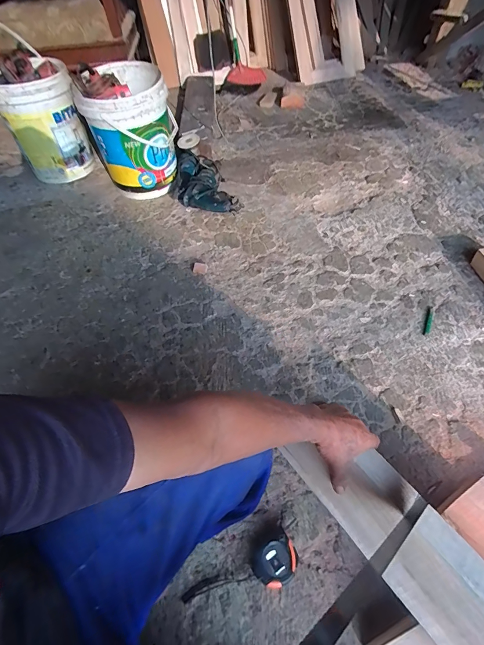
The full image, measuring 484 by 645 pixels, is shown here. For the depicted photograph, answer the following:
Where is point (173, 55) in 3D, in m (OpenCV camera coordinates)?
(-0.431, -1.669, 2.160)

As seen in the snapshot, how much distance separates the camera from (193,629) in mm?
571

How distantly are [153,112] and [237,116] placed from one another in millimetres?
837

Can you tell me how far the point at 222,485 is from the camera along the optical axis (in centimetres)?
45.5

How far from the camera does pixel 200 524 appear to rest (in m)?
0.445

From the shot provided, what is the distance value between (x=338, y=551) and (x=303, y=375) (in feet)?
1.245

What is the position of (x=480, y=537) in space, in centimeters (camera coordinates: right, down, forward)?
(36.8, 33.2, 51.9)

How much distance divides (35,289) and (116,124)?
59.7cm

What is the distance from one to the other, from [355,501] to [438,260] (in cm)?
87.5

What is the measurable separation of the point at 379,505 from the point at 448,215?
1.135m

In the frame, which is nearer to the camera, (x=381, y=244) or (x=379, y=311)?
(x=379, y=311)

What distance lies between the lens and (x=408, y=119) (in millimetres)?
1692

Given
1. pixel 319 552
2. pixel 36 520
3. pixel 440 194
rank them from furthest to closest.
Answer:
pixel 440 194 → pixel 319 552 → pixel 36 520

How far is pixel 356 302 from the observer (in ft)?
3.323

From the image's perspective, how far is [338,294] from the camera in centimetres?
104.0

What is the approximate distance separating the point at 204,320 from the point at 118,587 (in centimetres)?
67.9

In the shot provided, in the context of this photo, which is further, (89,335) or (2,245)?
(2,245)

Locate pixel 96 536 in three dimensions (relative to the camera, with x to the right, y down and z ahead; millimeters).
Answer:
(-177, 261, 405)

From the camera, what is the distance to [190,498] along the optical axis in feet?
1.446

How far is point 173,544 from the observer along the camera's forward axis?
1.410ft

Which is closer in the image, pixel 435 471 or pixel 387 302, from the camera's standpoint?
pixel 435 471

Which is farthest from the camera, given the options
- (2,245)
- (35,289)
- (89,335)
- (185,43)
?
(185,43)

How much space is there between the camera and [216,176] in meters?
1.376
